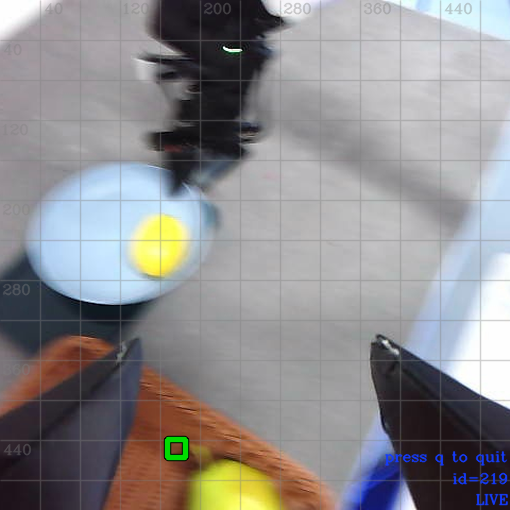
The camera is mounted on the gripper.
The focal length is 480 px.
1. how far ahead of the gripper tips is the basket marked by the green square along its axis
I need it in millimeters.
It's 252 mm.
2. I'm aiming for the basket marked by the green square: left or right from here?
Left, that's it.
